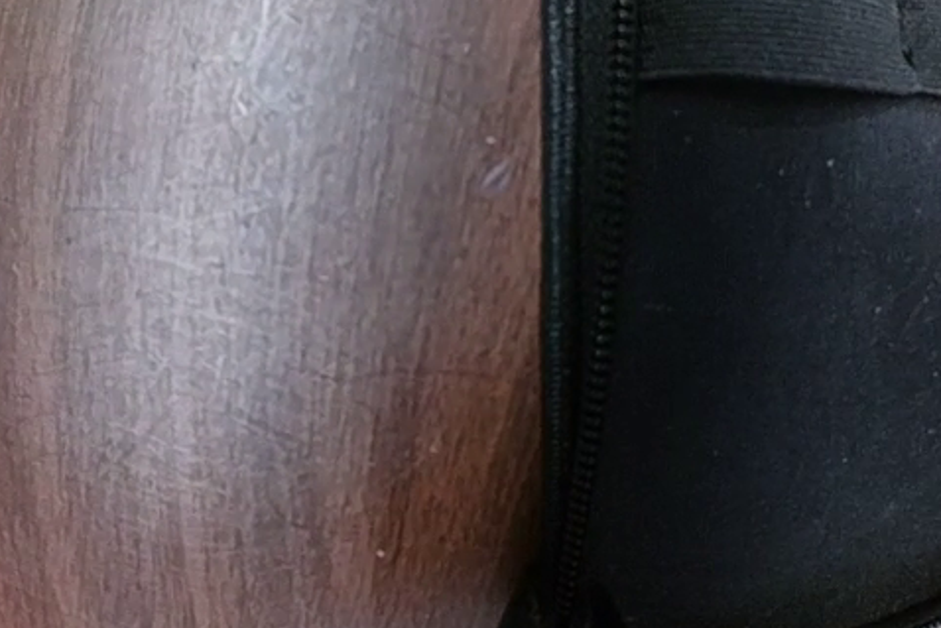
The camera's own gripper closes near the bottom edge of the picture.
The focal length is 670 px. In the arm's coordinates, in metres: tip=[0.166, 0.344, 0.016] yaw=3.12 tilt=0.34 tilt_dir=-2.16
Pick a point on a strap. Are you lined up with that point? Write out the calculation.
Strap: pixel (741, 4)
Spot straight below the gripper: (555, 596)
Error right in the image ≈ 0.025 m
Error up in the image ≈ 0.089 m
Image right, in the arm's axes = (cos(yaw), sin(yaw)) = (cos(3.12), sin(3.12)) = (-1.000, 0.022)
Image up, in the arm's axes = (-sin(yaw), cos(yaw)) = (-0.022, -1.000)
Move = error right × image right + error up × image up = 0.025 × (-1.000, 0.022) + 0.089 × (-0.022, -1.000) = (-0.027, -0.088) m
New position = tip + move = (0.166, 0.344) + (-0.027, -0.088) = (0.139, 0.256) m
Length of the move = √((-0.027)² + (-0.088)²) = 0.092 m
Lined up (within 0.02 m)? 0.092 ≥ 0.02, so no
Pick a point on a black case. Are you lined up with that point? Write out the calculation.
Black case: pixel (859, 77)
Spot straight below the gripper: (555, 596)
Error right in the image ≈ 0.046 m
Error up in the image ≈ 0.080 m
Image right, in the arm's axes = (cos(yaw), sin(yaw)) = (cos(3.12), sin(3.12)) = (-1.000, 0.022)
Image up, in the arm's axes = (-sin(yaw), cos(yaw)) = (-0.022, -1.000)
Move = error right × image right + error up × image up = 0.046 × (-1.000, 0.022) + 0.080 × (-0.022, -1.000) = (-0.048, -0.079) m
New position = tip + move = (0.166, 0.344) + (-0.048, -0.079) = (0.118, 0.265) m
Length of the move = √((-0.048)² + (-0.079)²) = 0.092 m
Lined up (within 0.02 m)? 0.092 ≥ 0.02, so no
